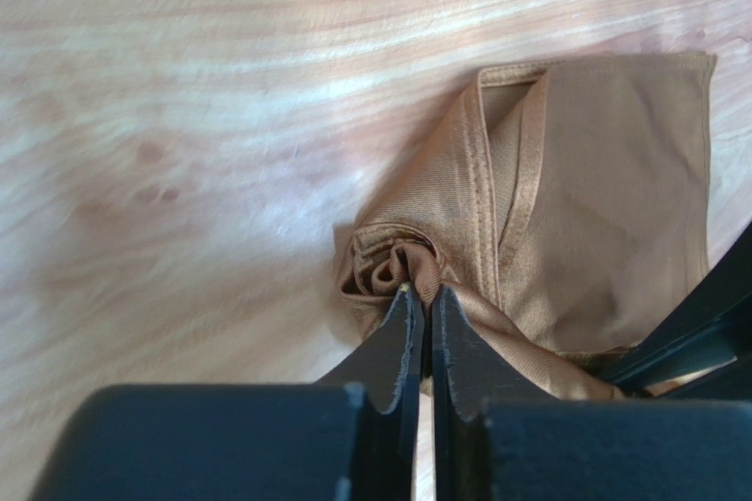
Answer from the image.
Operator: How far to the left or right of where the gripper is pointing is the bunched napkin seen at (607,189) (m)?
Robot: Right 0.083 metres
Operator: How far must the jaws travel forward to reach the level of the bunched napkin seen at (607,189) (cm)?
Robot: 8.2 centimetres
